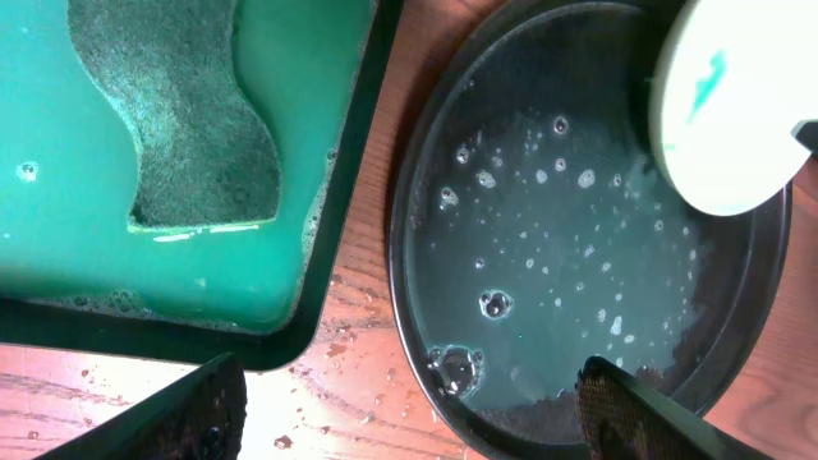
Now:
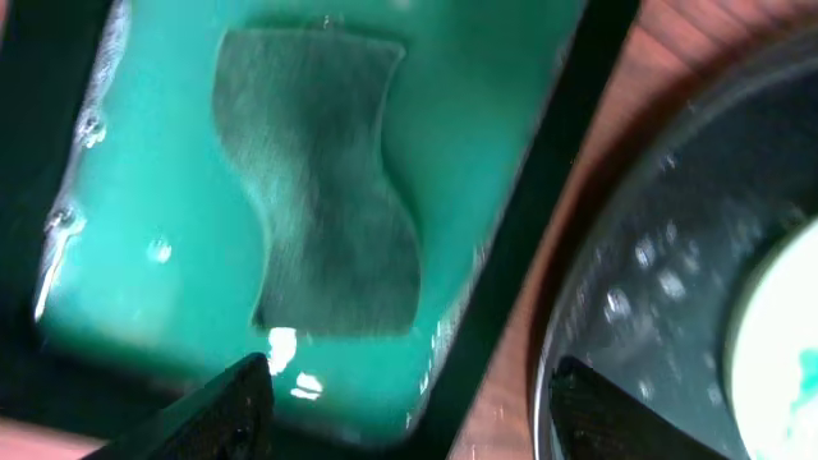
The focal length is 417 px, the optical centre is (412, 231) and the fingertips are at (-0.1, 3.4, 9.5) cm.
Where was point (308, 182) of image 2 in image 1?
[169, 91]
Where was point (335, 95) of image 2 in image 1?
[186, 18]
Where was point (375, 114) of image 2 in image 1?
[223, 37]
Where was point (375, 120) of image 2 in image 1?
[224, 42]
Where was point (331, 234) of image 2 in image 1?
[196, 137]
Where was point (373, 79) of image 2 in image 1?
[218, 8]
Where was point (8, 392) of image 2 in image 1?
out of view
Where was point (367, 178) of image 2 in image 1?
[223, 90]
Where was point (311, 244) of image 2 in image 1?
[178, 146]
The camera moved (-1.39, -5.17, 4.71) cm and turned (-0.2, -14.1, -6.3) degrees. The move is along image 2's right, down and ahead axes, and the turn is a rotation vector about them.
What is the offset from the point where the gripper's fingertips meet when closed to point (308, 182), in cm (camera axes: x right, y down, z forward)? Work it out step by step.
Same point in image 1: (169, 91)
Lens distortion: small
With the camera's turn undone = (169, 91) rotated by (0.2, 14.1, 6.3) degrees = (306, 85)
Shift in y = 85 - 182 = -97 px
Pixels from centre = 85 - 231 = -146 px
Depth = (focal length * move down - pixels from centre * move ahead) / shift = (417 * (-5.17) - (-146) * 4.71) / (-97) = (-2155.89 - (-687.66)) / (-97) = -1468.23 / (-97) = 15.1 cm
Right of the camera = (x - centre x) * depth / focal length = (308 - 412) * 15.1 / 417 = -3.8 cm
Down from the camera = (y - centre y) * depth / focal length = (182 - 231) * 15.1 / 417 = -1.8 cm
From the fingertips = (right, down, depth) - fingertips = (-3.8, -1.8, 15.1) - (-0.1, 3.4, 9.5) = (-3.7, -5.2, 5.6) cm
Between the fingers? no
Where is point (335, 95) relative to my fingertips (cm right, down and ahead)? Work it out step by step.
Same point in image 1: (186, 18)
Lens distortion: small
With the camera's turn undone = (186, 18) rotated by (0.2, 14.1, 6.3) degrees = (327, 19)
Shift in y = 19 - 95 = -76 px
Pixels from centre = 19 - 231 = -212 px
Depth = (focal length * move down - pixels from centre * move ahead) / shift = (417 * (-5.17) - (-212) * 4.71) / (-76) = (-2155.89 - (-998.52)) / (-76) = -1157.37 / (-76) = 15.2 cm
Right of the camera = (x - centre x) * depth / focal length = (335 - 412) * 15.2 / 417 = -2.8 cm
Down from the camera = (y - centre y) * depth / focal length = (95 - 231) * 15.2 / 417 = -5.0 cm
From the fingertips = (right, down, depth) - fingertips = (-2.8, -5.0, 15.2) - (-0.1, 3.4, 9.5) = (-2.7, -8.4, 5.7) cm
Between the fingers? no
